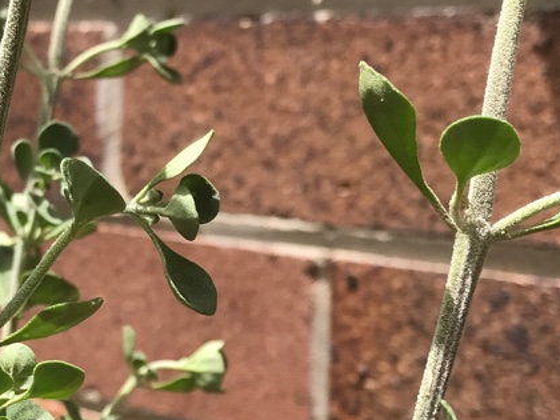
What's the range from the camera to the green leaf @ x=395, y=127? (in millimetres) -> The camera is 365 millimetres from the green leaf @ x=395, y=127.
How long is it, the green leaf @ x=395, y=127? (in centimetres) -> About 3.5 centimetres.
